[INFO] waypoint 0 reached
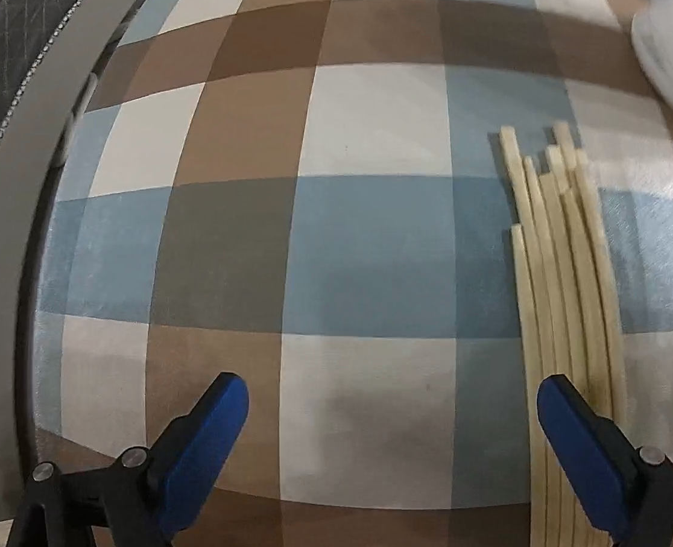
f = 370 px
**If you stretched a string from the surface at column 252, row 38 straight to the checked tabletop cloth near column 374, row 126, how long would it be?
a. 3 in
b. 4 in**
b

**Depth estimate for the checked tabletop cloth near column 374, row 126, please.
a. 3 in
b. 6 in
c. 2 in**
b

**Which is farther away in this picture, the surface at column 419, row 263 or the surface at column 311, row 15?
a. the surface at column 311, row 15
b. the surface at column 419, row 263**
a

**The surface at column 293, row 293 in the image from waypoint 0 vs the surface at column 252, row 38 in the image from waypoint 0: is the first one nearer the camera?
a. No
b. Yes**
b

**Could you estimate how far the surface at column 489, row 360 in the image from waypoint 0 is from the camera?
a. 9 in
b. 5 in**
b

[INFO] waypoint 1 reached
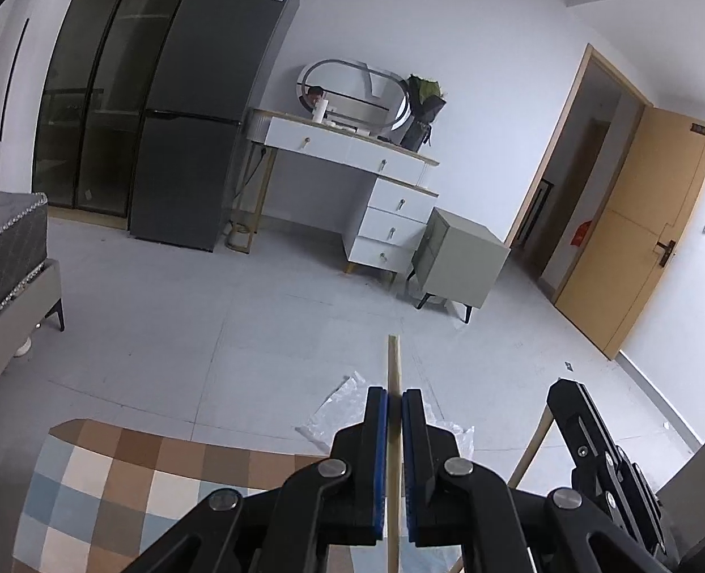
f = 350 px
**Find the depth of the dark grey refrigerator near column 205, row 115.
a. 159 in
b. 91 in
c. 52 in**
c

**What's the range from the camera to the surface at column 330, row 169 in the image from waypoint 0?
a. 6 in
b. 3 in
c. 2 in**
a

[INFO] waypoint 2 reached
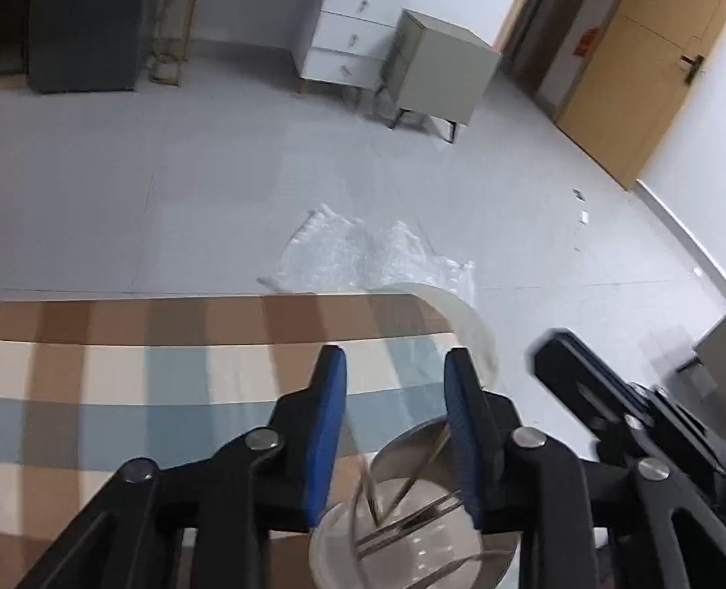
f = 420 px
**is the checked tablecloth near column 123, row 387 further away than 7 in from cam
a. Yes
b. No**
a

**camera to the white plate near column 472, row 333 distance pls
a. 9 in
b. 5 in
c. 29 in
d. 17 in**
c

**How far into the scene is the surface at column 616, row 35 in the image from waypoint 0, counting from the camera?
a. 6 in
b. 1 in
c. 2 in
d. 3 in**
a

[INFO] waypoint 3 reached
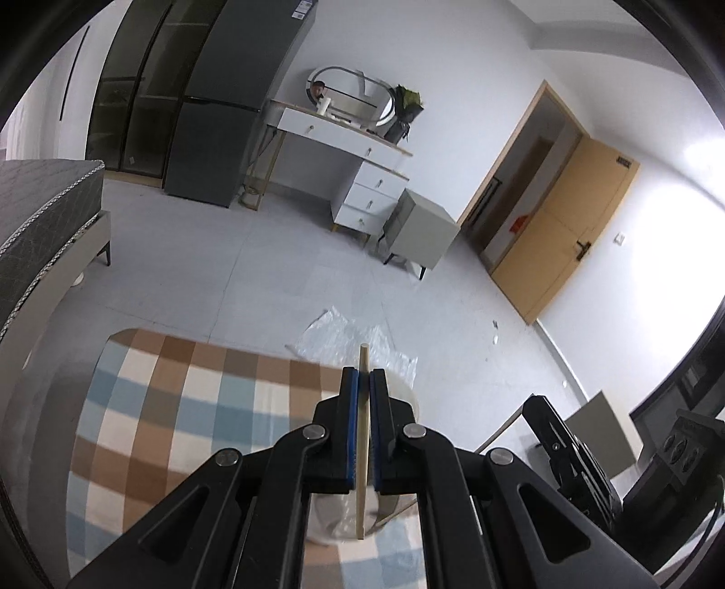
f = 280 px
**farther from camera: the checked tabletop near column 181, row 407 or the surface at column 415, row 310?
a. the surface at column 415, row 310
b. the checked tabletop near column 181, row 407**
a

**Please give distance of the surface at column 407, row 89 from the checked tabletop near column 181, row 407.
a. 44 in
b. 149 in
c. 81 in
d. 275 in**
c

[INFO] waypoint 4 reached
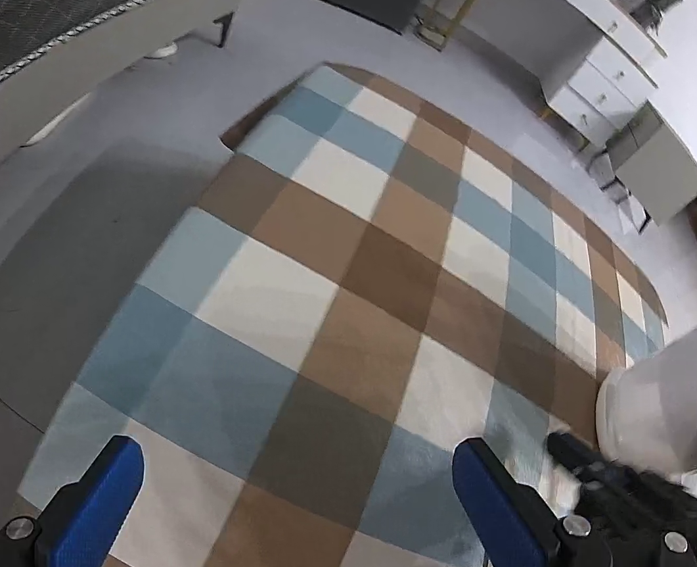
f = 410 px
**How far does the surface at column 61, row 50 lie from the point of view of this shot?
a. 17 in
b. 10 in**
a

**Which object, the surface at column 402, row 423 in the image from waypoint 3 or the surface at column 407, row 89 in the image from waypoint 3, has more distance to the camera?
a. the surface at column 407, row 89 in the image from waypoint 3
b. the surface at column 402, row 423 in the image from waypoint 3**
a

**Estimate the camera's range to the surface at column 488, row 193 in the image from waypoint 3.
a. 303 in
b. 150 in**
b

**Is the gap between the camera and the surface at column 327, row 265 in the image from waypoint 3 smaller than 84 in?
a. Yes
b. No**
a

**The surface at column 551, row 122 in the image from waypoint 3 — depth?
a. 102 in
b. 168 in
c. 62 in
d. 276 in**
a

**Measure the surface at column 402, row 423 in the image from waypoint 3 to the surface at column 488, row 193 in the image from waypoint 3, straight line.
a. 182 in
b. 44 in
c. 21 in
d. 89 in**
a

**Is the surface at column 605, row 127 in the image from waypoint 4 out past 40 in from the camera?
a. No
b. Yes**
b

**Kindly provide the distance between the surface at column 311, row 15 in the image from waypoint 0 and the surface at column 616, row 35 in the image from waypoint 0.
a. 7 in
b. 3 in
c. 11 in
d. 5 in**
a

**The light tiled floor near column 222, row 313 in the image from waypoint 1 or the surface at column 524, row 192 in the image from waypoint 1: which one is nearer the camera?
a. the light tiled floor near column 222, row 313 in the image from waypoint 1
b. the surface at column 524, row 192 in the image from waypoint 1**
a

